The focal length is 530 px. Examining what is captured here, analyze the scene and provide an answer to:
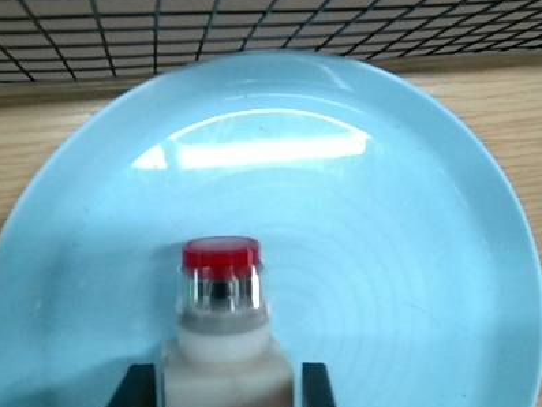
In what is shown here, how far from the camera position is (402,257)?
0.736 feet

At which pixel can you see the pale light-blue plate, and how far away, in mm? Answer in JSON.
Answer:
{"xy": [395, 228], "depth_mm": 223}

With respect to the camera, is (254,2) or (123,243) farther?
(254,2)

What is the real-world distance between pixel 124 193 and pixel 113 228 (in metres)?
0.014

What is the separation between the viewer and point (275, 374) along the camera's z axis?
0.520 ft

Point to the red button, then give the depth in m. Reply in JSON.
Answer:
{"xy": [221, 331], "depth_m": 0.160}

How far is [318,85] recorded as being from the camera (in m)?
0.201

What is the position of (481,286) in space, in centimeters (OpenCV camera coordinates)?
(9.1, 3.6, 23.0)

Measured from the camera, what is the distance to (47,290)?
0.596 ft

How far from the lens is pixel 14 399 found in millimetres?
173

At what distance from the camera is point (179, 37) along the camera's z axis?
0.753ft

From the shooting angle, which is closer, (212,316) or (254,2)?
(212,316)

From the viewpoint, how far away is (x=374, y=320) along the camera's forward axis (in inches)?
8.77

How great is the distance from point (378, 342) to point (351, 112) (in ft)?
0.315

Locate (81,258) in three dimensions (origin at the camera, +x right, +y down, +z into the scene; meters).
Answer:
(-0.068, 0.020, 0.188)

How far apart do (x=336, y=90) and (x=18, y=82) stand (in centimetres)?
13.0

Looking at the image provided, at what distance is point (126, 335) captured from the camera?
0.195m

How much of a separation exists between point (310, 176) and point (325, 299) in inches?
1.99

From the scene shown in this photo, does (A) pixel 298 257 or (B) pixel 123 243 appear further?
(A) pixel 298 257
